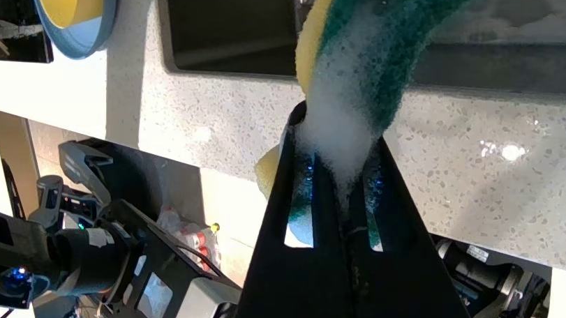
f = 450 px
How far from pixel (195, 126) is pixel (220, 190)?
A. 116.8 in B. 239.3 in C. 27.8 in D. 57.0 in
D
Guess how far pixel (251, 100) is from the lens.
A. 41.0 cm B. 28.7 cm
A
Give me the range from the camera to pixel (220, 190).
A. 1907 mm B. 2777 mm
A
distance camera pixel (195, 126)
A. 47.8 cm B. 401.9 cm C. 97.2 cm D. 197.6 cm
A
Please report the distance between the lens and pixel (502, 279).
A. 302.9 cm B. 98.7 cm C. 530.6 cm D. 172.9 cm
B
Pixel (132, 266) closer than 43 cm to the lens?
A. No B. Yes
A
